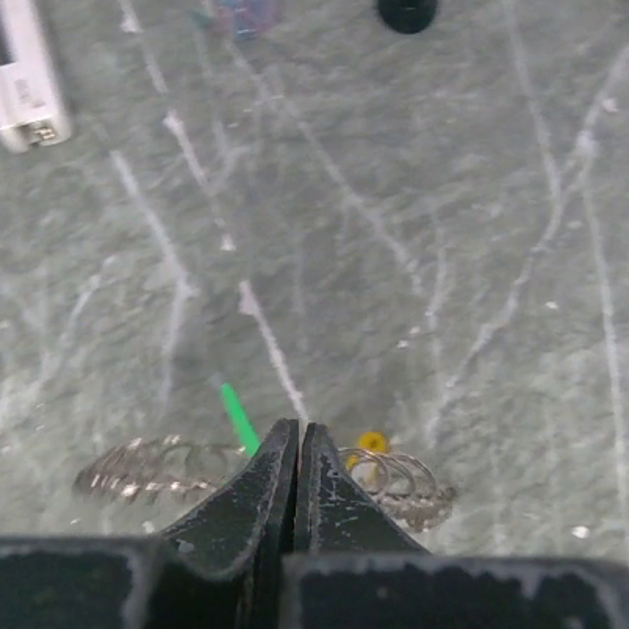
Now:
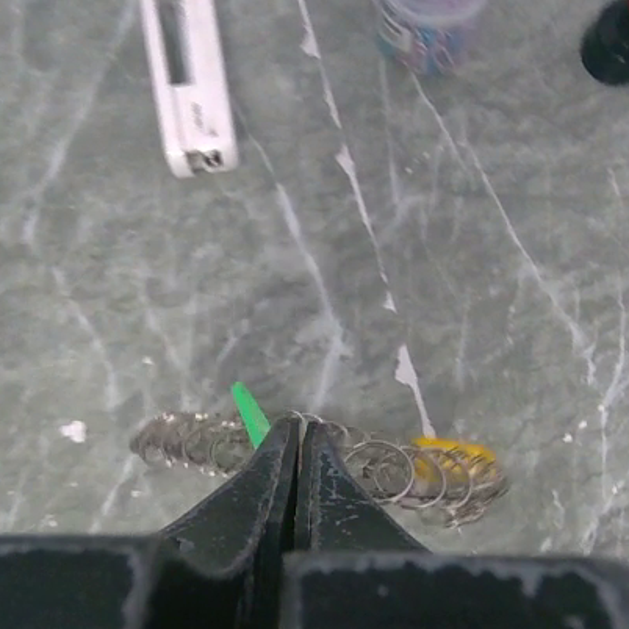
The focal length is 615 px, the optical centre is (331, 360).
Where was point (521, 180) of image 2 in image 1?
[336, 123]
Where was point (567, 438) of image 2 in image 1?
[402, 344]
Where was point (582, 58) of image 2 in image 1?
[379, 13]
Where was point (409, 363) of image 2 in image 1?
[251, 296]
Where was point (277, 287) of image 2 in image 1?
[122, 242]
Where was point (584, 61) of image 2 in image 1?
[381, 16]
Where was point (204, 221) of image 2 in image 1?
[46, 191]
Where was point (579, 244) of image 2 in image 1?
[393, 173]
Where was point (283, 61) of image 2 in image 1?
[106, 39]
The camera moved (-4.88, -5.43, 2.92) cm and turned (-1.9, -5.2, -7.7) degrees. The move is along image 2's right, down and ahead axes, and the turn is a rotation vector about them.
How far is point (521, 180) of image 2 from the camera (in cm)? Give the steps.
Same point in image 1: (336, 123)
Lens distortion: small
Without the rotation = (336, 123) rotated by (1.9, 5.2, 7.7) degrees = (426, 104)
Parallax in x = 426 − 521 = -95 px
Pixels from centre = 426 − 331 = 95 px
Depth = (focal length × move right − pixels from centre × move ahead) ÷ parallax = (615 × (-4.88) − 95 × 2.92) ÷ (-95) = (-3001.2 − 277.4) ÷ (-95) = -3278.6 ÷ (-95) = 34.5 cm
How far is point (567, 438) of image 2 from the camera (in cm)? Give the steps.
Same point in image 1: (402, 344)
Lens distortion: small
Without the rotation = (402, 344) rotated by (1.9, 5.2, 7.7) degrees = (462, 337)
Parallax in x = 462 − 567 = -105 px
Pixels from centre = 462 − 331 = 131 px
Depth = (focal length × move right − pixels from centre × move ahead) ÷ parallax = (615 × (-4.88) − 131 × 2.92) ÷ (-105) = (-3001.2 − 382.52) ÷ (-105) = -3383.72 ÷ (-105) = 32.2 cm
